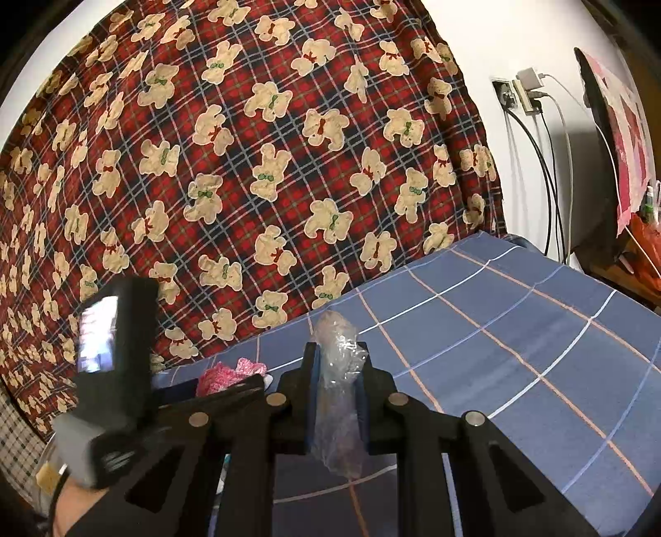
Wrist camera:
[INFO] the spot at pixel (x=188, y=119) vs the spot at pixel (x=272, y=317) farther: the spot at pixel (x=272, y=317)
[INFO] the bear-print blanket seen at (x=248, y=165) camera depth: 32.3 cm
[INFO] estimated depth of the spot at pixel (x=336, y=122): 31.5 cm
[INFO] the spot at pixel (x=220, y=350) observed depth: 41.9 cm
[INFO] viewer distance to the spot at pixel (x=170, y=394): 18.2 cm
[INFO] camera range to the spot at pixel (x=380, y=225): 39.2 cm
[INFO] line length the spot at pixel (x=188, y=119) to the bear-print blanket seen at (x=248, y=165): 12.6 cm
